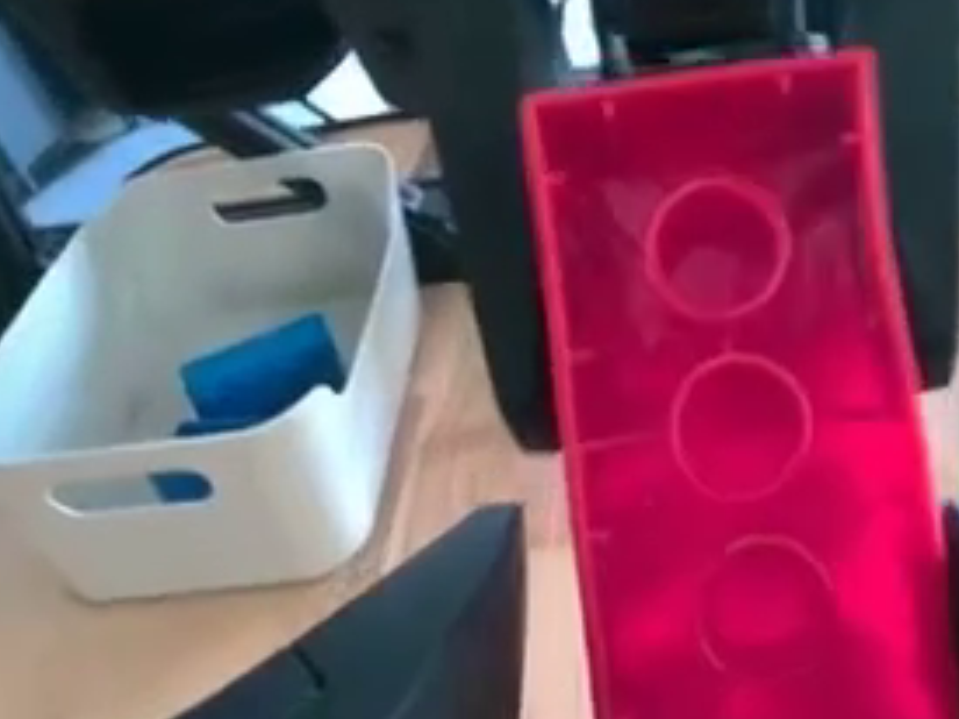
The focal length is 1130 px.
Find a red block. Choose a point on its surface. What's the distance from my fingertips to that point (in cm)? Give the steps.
Where the fingertips would meet: pixel (747, 548), depth ≈ 10.9 cm
Red block: pixel (734, 371), depth ≈ 10.3 cm
Forward = object depth − fingertip depth = 10.3 − 10.9 = -0.6 cm
Right of the fingertips ≈ -0.2 cm
Down from the fingertips ≈ -1.7 cm
Straight-line distance = √(forward² + right² + down²) = √((-0.6)² + (-0.2)² + (-1.7)²) = 1.8 cm
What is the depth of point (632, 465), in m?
0.10
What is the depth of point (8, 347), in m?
0.42
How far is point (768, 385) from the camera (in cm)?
10.2
